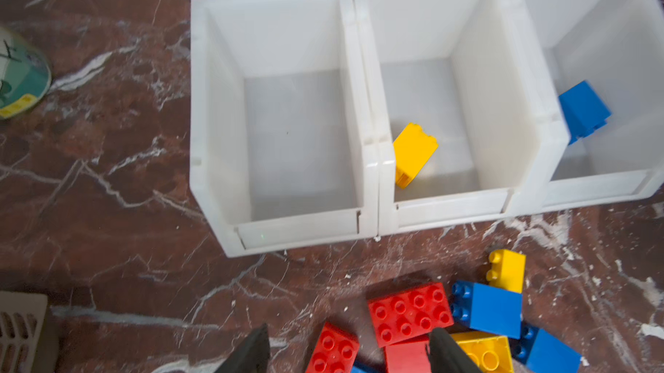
Q: If the blue lego seen at (486, 308) slid straight toward the gripper, which way would it move across this image, left or right?
A. left
B. right
A: A.
Q: If someone crossed the yellow lego seen at (416, 145) over to the gripper's opposite side, would it move left or right as seen by the camera?
A. right
B. left
A: B.
Q: Suppose a haze effect is added that grows stronger toward the bottom of the picture; which of the yellow lego seen at (416, 145) or the blue lego seen at (486, 308) looks hazier?
A. the yellow lego
B. the blue lego
A: B.
Q: Which edge of the yellow lego seen at (416, 145), left or right as the camera sees it, should a person grab to hold it at the end nearest the gripper?
A. left
B. right
A: A.
Q: If the gripper swept sideways toward the blue lego seen at (486, 308), which of its sides, right or left, would the gripper reach first, as seen from the camera?
A. right
B. left
A: B.
